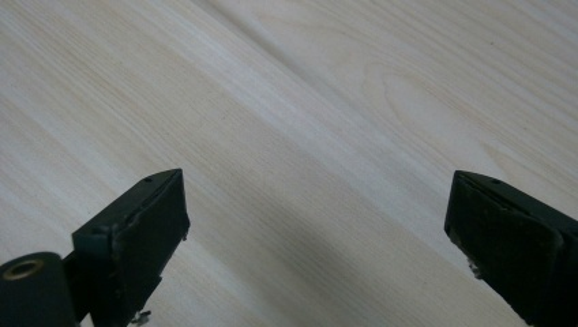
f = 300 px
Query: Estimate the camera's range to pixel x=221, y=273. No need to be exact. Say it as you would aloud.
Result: one hundred forty-eight millimetres
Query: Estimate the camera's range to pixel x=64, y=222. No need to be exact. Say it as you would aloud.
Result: one hundred fifty millimetres
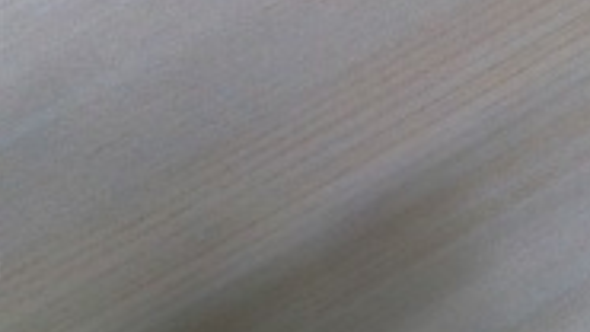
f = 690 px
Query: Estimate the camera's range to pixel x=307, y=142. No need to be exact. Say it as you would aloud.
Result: one hundred thirty-nine millimetres
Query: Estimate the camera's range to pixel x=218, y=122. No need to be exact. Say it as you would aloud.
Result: one hundred thirty-eight millimetres
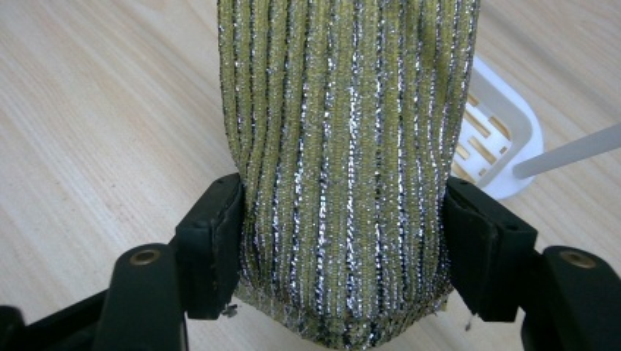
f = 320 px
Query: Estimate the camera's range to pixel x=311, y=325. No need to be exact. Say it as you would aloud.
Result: seventy-six millimetres
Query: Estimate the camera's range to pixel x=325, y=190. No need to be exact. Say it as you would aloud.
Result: seventy-six millimetres
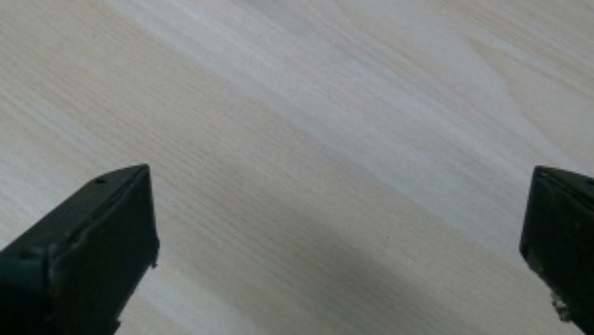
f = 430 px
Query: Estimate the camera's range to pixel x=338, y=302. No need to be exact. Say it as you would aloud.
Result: one hundred forty-nine millimetres
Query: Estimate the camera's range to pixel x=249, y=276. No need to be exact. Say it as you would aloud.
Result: one hundred fifty-one millimetres
